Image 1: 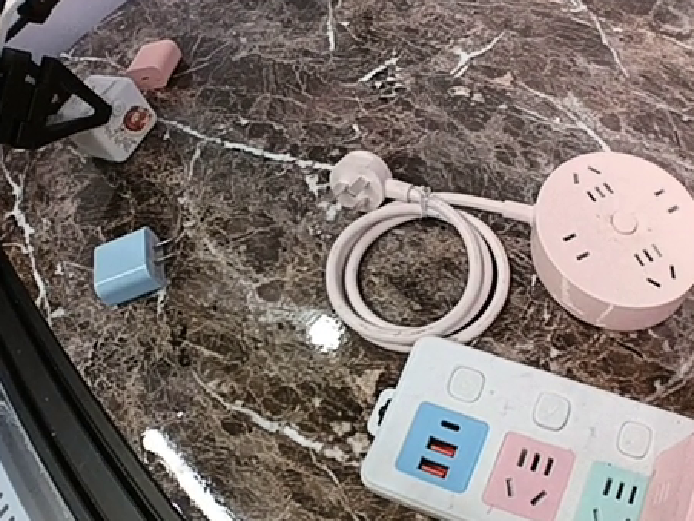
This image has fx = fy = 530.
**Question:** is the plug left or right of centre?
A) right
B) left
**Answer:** B) left

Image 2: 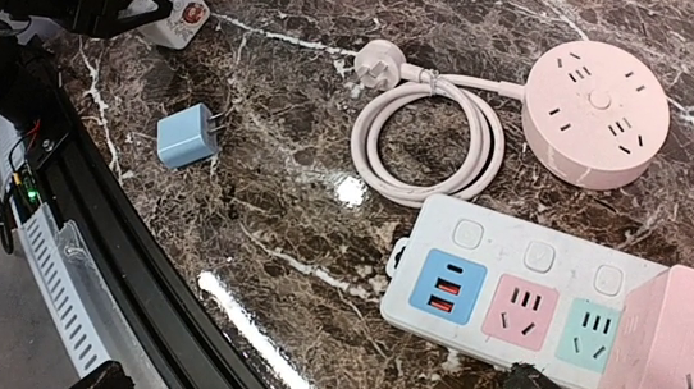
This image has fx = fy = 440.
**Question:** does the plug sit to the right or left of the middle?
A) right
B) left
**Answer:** B) left

